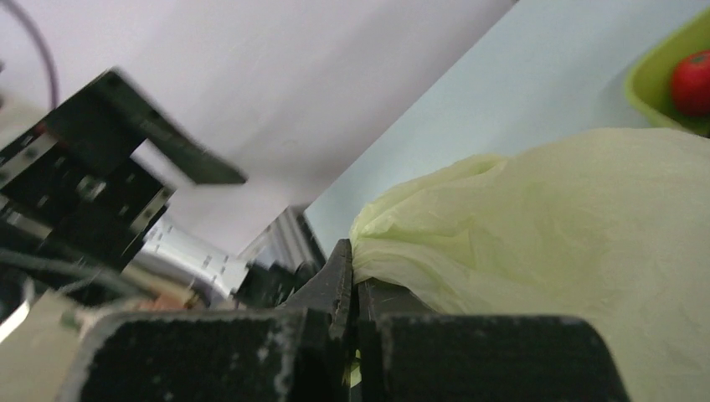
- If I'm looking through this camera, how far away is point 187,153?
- Around 24.9 centimeters.
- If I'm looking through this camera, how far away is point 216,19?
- Around 63.6 centimeters.
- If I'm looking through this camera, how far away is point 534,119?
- Around 57.6 centimeters.
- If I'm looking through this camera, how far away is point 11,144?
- Around 22.5 centimeters.
